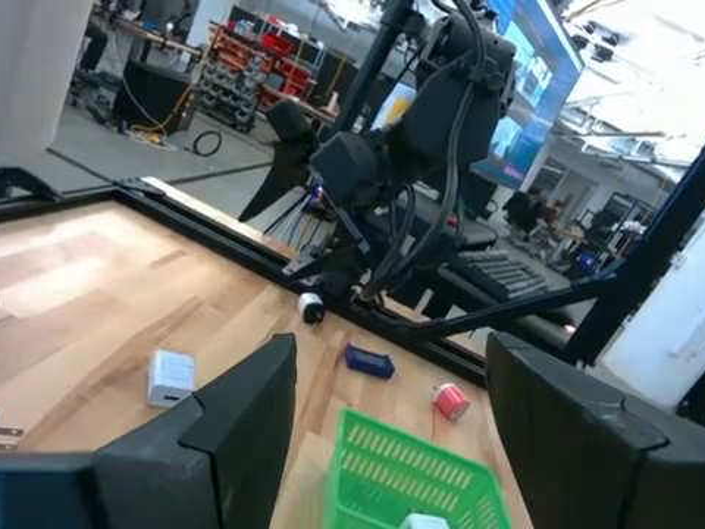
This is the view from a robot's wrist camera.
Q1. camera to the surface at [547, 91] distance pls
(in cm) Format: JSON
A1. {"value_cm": 132.2}

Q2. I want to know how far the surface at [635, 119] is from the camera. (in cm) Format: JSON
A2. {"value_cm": 444.2}

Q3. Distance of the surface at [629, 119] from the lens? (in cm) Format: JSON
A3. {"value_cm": 446.6}

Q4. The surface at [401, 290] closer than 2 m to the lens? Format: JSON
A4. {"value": true}

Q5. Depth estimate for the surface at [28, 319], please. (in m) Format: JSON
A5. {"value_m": 0.411}

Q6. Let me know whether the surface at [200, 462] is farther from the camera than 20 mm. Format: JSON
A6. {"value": true}

